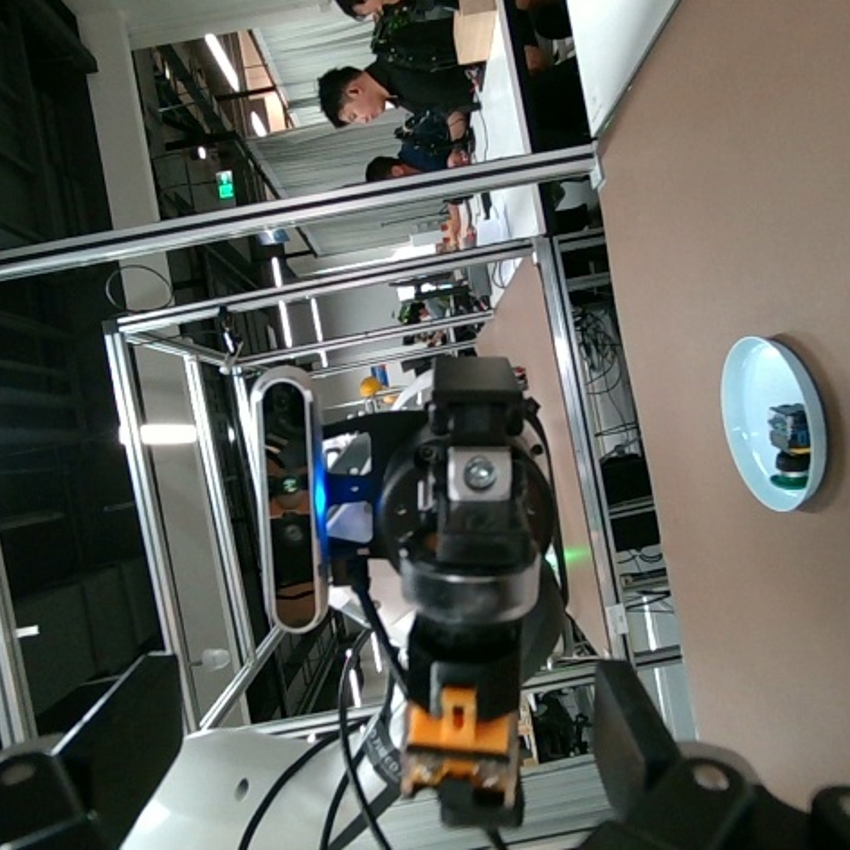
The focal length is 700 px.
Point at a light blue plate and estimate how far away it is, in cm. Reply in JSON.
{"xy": [766, 377], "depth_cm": 72.1}
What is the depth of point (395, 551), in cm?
31.4
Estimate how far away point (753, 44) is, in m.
0.645
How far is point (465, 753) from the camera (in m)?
0.282
